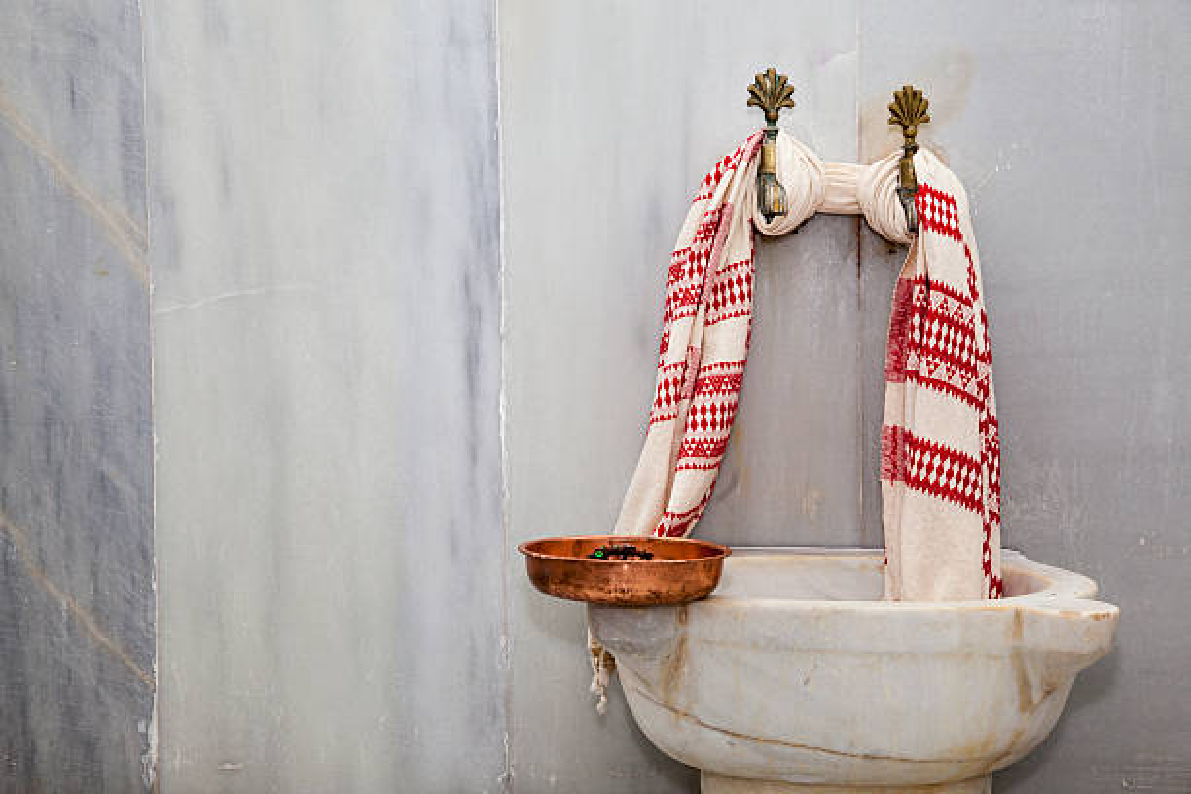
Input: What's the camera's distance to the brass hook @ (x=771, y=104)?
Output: Estimated at 145.3 cm.
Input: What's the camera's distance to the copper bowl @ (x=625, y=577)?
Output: Estimated at 118.2 cm.
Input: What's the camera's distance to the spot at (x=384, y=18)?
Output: Estimated at 157.8 cm.
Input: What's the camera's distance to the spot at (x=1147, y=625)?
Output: Estimated at 150.8 cm.
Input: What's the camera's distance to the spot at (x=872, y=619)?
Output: Estimated at 117.6 cm.
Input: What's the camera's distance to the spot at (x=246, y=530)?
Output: Estimated at 159.3 cm.
